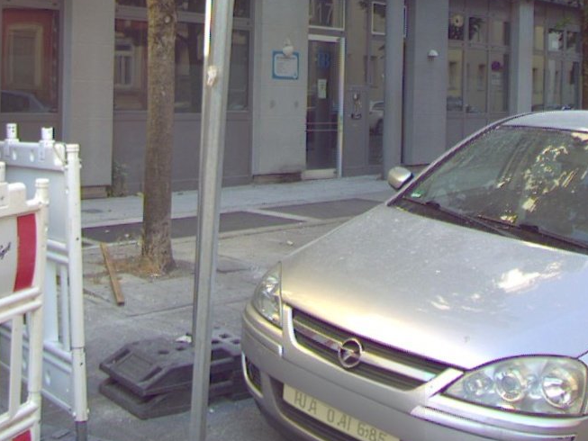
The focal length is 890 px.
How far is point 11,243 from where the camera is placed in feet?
25.4

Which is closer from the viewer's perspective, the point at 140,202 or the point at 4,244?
the point at 4,244

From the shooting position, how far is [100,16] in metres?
10.9

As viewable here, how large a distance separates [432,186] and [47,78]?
24.1 ft

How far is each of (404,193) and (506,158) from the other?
1.64 ft

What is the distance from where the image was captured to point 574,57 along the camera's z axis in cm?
2112

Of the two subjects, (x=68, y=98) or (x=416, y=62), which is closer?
(x=68, y=98)

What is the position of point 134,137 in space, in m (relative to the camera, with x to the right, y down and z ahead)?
(-2.12, -1.06, 11.73)

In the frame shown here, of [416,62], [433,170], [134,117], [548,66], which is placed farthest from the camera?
[548,66]

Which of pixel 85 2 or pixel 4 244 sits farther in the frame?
pixel 85 2

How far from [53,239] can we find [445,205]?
4.71 meters

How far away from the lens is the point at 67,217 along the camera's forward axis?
30.9ft

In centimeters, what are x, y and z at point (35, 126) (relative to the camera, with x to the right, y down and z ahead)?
(-314, -108, 1057)

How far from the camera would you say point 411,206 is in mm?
4183

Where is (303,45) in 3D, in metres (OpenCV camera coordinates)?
(0.14, -2.61, 13.83)

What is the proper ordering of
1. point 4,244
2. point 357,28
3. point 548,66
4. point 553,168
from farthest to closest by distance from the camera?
point 548,66
point 357,28
point 4,244
point 553,168

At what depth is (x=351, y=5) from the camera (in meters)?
18.0

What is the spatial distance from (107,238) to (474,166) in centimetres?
456

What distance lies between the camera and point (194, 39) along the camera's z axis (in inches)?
559

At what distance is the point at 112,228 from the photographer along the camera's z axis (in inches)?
347

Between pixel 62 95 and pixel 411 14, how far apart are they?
7616mm

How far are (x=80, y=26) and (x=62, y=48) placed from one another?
344 mm

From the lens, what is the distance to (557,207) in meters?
3.97
